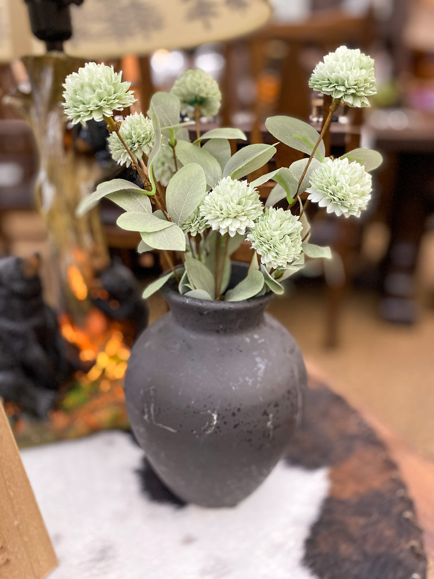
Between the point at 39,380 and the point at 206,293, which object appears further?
the point at 39,380

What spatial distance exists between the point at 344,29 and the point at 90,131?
3.99ft

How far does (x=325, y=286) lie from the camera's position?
229cm

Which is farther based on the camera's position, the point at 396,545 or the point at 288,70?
the point at 288,70

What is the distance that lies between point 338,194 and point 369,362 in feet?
4.79

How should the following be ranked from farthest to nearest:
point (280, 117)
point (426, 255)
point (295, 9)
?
point (295, 9), point (426, 255), point (280, 117)

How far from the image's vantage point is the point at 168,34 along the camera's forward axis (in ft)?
2.59

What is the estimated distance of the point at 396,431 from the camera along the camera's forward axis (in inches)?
54.5

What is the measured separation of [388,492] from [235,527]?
22 cm

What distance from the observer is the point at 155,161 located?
0.53m

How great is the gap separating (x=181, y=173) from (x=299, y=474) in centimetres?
48

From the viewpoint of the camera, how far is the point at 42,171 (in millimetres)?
831

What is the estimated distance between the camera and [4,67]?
1082mm

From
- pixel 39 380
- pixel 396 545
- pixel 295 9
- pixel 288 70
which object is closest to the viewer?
pixel 396 545

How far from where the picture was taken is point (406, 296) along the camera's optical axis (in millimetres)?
1945

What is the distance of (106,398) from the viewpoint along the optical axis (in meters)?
0.82

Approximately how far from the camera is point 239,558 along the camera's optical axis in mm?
550

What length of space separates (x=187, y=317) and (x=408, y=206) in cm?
155

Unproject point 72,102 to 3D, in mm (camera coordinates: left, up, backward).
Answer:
(120, 155, -376)

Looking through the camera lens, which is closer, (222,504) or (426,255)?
(222,504)

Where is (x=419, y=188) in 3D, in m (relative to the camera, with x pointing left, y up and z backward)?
(-0.78, 0.39, -1.74)

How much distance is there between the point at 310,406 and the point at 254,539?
0.28 metres

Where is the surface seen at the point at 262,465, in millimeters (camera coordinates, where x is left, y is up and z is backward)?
(-55, -212, -547)
